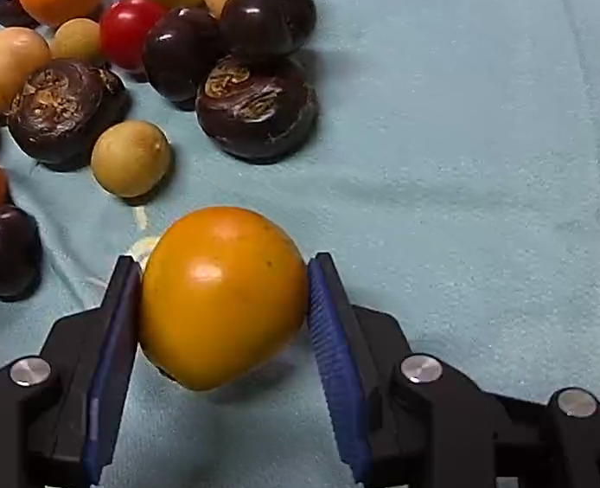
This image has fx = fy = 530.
Query: Who's closer to the camera, the spot at pixel column 261, row 343 or the spot at pixel column 523, row 313? Reply in plain English.
Result: Out of the spot at pixel column 261, row 343 and the spot at pixel column 523, row 313, closest to the camera is the spot at pixel column 261, row 343.
Query: Estimate the distance that separates the spot at pixel column 565, row 206 and the spot at pixel column 261, row 343. Use centimeters. Reply in plain English.
Result: The real-world distance between the spot at pixel column 565, row 206 and the spot at pixel column 261, row 343 is approximately 9.8 cm.
Query: From this vantage point, how far off is the spot at pixel column 216, row 175 (centimeters)? Reply in plain English.
Result: The z-distance from the camera to the spot at pixel column 216, row 175 is 17.7 cm.
Query: Quick check: how far is the spot at pixel column 590, row 383 from the spot at pixel column 523, row 313 (centimeters)? Reply in plain English.
Result: In the real scene, the spot at pixel column 590, row 383 and the spot at pixel column 523, row 313 are separated by 2.8 cm, point to point.
